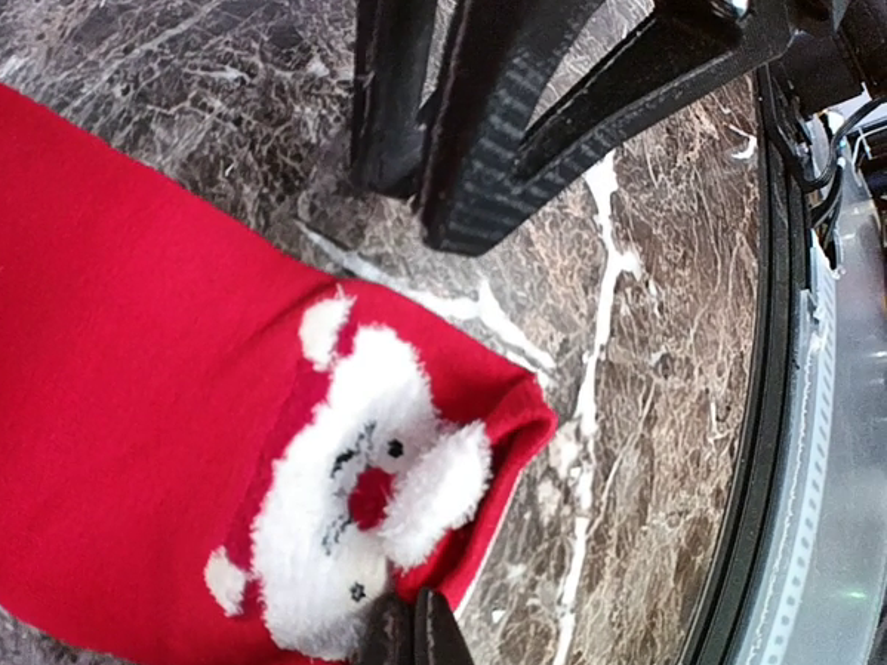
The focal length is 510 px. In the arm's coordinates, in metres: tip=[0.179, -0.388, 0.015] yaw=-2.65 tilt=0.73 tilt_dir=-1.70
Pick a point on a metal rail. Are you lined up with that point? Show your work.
Metal rail: at (828, 479)
Spot straight below the gripper: (392, 599)
Offset right in the image ≈ 0.291 m
Offset up in the image ≈ -0.012 m (measured in the arm's xy plane; from this camera angle, the point appears above the landing spot)
Image right, in the arm's axes = (cos(yaw), sin(yaw)) = (cos(-2.65), sin(-2.65)) = (-0.882, -0.472)
Image up, in the arm's axes = (-sin(yaw), cos(yaw)) = (0.472, -0.882)
Move = offset right × image right + offset up × image up = 0.291 × (-0.882, -0.472) + (-0.012) × (0.472, -0.882) = (-0.262, -0.127) m
Goal = tip + move = (0.179, -0.388) + (-0.262, -0.127) = (-0.083, -0.515) m
Length of the move = √((-0.262)² + (-0.127)²) = 0.291 m
Lined up (within 0.02 m)? 0.291 ≥ 0.02, so no
